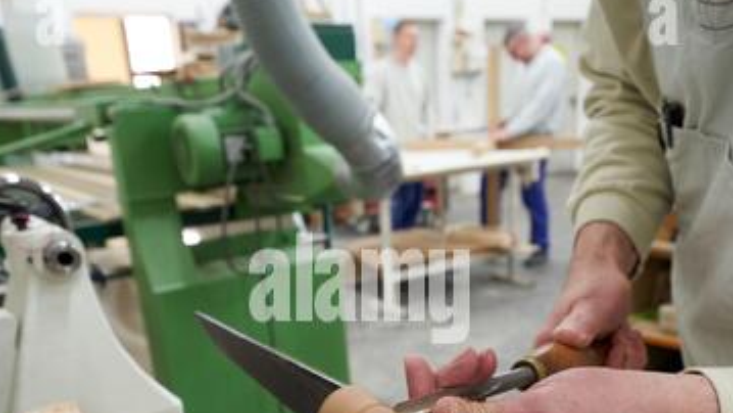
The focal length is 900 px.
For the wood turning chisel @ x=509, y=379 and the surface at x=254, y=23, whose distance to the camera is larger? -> As for the wood turning chisel @ x=509, y=379 and the surface at x=254, y=23, the farther away is the surface at x=254, y=23.
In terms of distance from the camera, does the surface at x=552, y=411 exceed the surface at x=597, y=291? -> Nope.
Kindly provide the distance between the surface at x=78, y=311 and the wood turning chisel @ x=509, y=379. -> The wood turning chisel @ x=509, y=379 lies at a distance from the surface at x=78, y=311 of about 16.0 inches.
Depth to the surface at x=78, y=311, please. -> The surface at x=78, y=311 lies at roughly 30.8 inches from the camera.
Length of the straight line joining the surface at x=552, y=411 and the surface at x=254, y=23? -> Measured point to point, the surface at x=552, y=411 and the surface at x=254, y=23 are 26.9 inches apart.
